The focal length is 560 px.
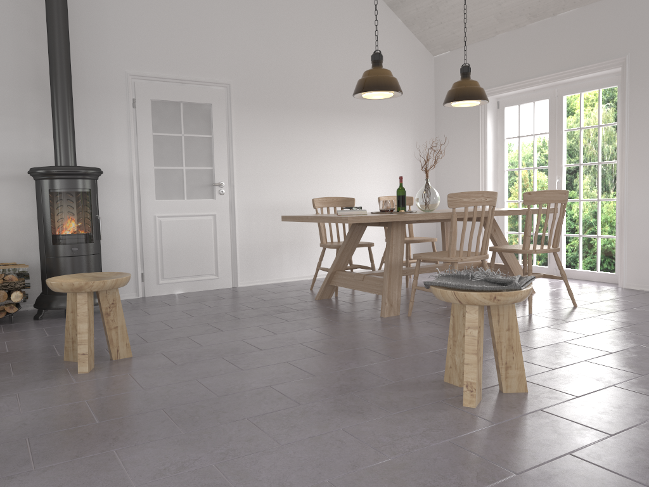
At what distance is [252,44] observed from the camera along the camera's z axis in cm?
576

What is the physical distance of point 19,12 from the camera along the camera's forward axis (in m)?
4.66

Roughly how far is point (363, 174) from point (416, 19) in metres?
1.92

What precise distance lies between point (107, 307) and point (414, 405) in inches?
70.3

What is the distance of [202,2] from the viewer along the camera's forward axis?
5467 mm

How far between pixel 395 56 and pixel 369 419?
5.44m

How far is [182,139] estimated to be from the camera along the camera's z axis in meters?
5.45

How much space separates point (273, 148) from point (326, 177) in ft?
2.36

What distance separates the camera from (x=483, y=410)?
2.26 meters

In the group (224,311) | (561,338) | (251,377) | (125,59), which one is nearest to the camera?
(251,377)

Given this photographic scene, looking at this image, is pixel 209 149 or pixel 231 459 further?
pixel 209 149

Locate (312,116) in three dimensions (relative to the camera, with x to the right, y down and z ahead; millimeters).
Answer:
(-129, -1397, 6179)

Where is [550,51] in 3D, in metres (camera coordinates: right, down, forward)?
(2.27, -1.93, 5.65)

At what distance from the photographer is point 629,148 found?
5035mm

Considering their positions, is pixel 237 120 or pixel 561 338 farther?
pixel 237 120

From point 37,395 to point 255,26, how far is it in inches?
172

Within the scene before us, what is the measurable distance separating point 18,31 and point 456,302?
172 inches

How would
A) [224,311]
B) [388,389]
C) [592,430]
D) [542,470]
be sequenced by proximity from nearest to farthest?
[542,470], [592,430], [388,389], [224,311]

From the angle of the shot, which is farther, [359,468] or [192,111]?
[192,111]

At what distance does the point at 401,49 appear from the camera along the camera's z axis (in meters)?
6.78

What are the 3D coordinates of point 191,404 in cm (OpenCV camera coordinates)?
(-57, 69, 242)

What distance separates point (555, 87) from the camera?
5861 millimetres

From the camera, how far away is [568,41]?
547cm
